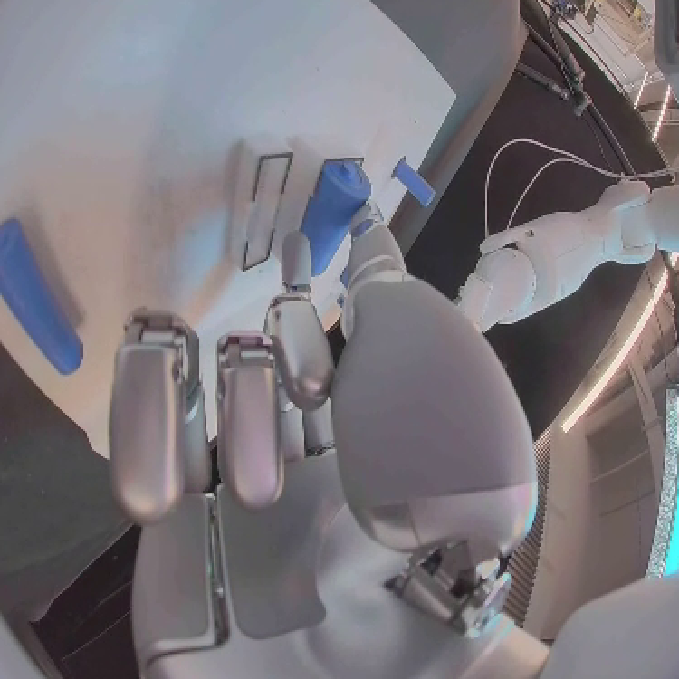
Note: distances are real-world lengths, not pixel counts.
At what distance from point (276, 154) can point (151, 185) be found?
52 mm

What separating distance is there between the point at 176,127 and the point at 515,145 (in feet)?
2.446

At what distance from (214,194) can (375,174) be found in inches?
6.03

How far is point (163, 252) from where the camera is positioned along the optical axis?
0.088m

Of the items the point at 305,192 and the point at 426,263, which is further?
the point at 426,263

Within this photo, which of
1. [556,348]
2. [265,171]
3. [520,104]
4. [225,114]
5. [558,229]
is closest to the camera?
[225,114]

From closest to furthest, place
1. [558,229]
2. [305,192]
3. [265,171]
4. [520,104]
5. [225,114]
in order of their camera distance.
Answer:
1. [225,114]
2. [265,171]
3. [305,192]
4. [558,229]
5. [520,104]

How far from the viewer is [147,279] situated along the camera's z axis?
0.089 meters

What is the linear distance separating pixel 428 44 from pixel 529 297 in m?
0.297

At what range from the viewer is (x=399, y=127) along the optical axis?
17.4cm

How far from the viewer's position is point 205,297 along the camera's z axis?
0.132m

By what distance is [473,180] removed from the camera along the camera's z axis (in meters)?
0.550

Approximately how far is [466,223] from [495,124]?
0.244 meters

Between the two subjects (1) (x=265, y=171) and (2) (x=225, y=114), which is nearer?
(2) (x=225, y=114)

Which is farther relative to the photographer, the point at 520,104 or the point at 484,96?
the point at 520,104

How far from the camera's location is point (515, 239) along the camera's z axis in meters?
0.306

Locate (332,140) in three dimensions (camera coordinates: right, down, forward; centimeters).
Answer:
(-0.5, -9.5, 12.7)

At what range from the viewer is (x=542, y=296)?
289mm

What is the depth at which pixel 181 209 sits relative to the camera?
0.083 metres

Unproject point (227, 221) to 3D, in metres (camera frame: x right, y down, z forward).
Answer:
(-0.056, -0.046, 0.109)

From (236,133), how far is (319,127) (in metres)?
0.052

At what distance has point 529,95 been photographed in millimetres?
393

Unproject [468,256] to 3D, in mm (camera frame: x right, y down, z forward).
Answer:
(368, -185, 626)
